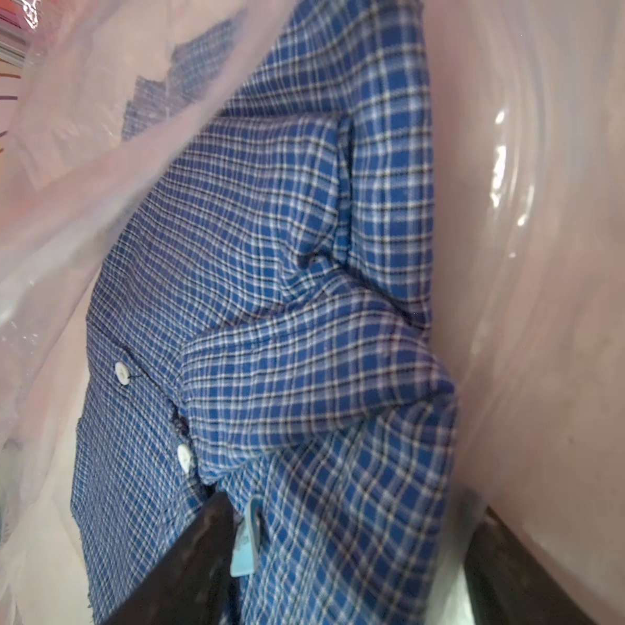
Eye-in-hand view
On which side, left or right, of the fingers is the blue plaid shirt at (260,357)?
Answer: left
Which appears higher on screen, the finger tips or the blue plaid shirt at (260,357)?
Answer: the blue plaid shirt at (260,357)
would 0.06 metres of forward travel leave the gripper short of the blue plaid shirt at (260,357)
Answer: no
